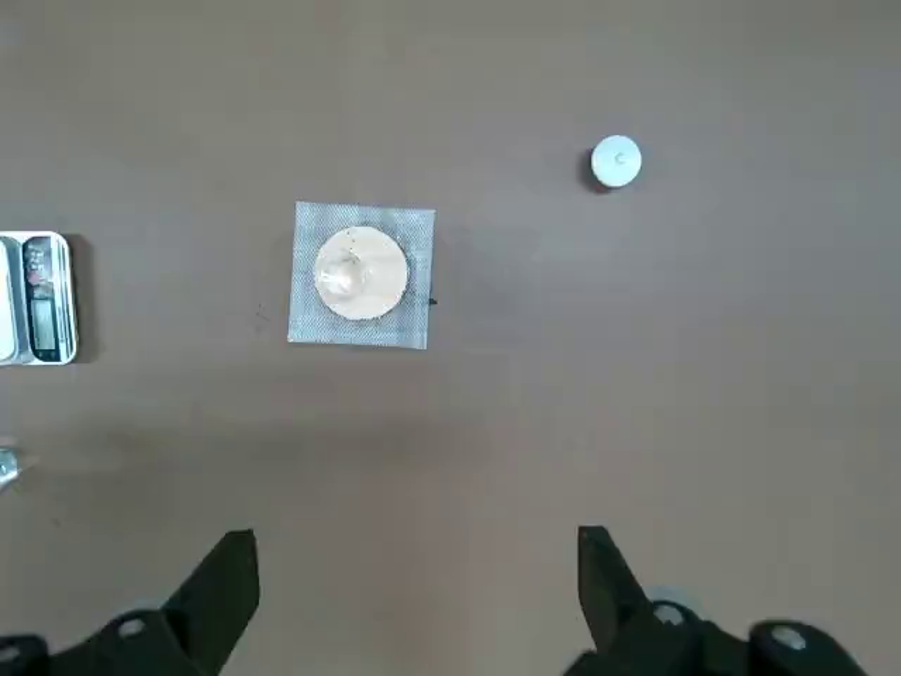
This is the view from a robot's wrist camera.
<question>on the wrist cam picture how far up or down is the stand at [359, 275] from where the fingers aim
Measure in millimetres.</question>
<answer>Aligning the fingers with the stand at [359, 275], as seen in the wrist camera, takes a vertical move of 74 millimetres up.</answer>
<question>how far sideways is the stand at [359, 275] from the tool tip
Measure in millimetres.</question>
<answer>Measured sideways from the fingers, the position of the stand at [359, 275] is 75 millimetres to the left.</answer>
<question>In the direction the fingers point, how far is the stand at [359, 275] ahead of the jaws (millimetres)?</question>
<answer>Ignoring sideways offset, the stand at [359, 275] is ahead of the fingertips along the gripper's pointing direction by 341 millimetres.</answer>
